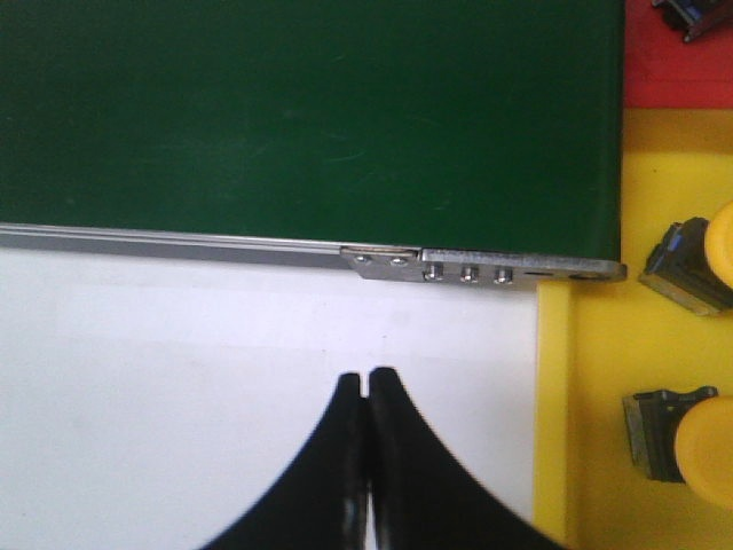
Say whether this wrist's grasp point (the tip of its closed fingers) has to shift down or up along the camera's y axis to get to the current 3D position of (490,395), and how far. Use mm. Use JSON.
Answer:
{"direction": "down", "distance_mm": 35}

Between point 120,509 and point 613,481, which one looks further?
point 120,509

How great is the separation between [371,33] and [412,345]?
0.151 m

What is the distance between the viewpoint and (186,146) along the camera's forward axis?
0.820ft

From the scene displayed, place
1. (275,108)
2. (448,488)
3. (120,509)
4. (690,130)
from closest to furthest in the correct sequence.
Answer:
(448,488) → (275,108) → (690,130) → (120,509)

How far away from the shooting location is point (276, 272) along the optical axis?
0.309 meters

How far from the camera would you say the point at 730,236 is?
20.5 centimetres

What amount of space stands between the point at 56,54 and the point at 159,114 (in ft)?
0.203

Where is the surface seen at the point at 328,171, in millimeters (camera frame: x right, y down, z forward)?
(-15, -38, 240)

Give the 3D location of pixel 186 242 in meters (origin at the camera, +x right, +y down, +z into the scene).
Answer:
(-0.077, -0.008, 0.246)

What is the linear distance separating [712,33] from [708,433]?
0.212 meters

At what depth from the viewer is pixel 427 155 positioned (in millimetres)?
236

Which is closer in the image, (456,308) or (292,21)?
(292,21)

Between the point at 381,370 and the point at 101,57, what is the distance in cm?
22.8

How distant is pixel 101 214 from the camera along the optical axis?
0.816 ft

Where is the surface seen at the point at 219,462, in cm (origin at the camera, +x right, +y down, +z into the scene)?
(-7.4, 10.3, 29.3)

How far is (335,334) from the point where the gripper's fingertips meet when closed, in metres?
0.182

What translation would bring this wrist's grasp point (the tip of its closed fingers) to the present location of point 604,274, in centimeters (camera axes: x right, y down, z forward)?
(9.1, -2.7, 10.4)

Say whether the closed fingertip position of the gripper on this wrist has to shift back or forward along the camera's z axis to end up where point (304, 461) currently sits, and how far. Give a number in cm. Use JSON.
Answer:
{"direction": "back", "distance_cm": 3.6}

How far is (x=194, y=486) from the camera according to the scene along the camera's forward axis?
29.2 cm

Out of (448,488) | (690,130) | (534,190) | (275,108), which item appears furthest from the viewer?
(690,130)

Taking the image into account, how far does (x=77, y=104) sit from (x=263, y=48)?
0.090m

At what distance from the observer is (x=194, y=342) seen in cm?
30.7

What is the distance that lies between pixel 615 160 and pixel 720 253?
0.052m

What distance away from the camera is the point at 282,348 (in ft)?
0.984

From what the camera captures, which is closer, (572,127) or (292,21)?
(572,127)

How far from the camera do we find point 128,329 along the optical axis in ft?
1.025
